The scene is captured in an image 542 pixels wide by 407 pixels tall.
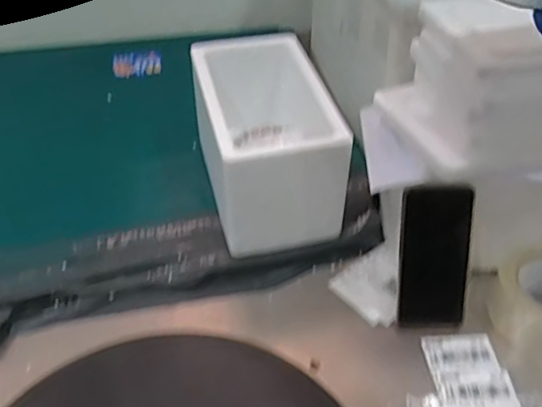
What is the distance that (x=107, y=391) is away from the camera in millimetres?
565

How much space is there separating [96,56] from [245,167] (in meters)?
0.55

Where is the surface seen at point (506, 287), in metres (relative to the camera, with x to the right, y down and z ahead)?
(0.257, 0.092, 0.607)

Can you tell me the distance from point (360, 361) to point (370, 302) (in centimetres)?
7.9

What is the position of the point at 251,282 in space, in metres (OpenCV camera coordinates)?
(-0.024, 0.097, 0.678)

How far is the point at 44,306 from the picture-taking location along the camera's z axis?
63.5 centimetres

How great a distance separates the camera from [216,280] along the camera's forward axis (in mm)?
673

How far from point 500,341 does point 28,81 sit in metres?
0.85

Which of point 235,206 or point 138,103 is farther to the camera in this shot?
point 138,103

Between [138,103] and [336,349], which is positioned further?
[138,103]

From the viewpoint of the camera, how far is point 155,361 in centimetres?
59.4

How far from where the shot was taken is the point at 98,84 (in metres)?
0.97

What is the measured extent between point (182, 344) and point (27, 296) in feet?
0.62

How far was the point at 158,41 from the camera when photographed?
3.406ft

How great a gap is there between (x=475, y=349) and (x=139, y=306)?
0.38 meters

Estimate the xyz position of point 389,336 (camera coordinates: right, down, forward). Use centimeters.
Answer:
(13.3, 14.9, 62.5)

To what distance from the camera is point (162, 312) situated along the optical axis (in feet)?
2.13

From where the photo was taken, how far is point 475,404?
22.02 inches

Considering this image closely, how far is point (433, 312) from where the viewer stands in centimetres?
61.5

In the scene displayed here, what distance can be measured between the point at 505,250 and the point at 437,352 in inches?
6.05

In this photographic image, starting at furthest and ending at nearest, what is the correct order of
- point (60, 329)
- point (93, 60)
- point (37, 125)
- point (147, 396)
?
point (93, 60) → point (37, 125) → point (60, 329) → point (147, 396)

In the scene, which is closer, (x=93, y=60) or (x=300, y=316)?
(x=300, y=316)

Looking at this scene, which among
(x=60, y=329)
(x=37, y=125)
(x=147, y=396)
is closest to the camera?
(x=147, y=396)
